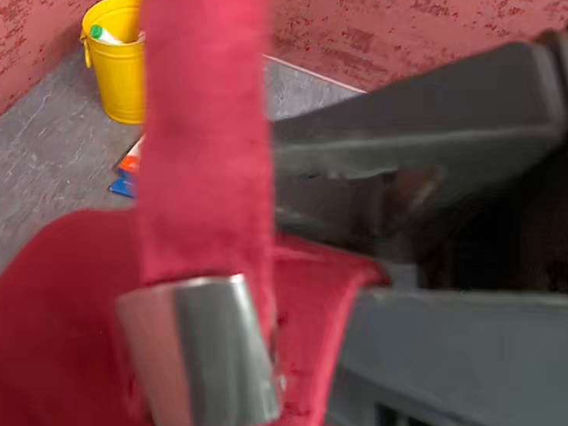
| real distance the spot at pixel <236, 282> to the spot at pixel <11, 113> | 66cm. |
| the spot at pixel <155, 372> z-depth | 7cm. |
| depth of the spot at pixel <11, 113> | 62cm. |
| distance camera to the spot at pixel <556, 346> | 8cm. |
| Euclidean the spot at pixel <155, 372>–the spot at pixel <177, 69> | 4cm. |
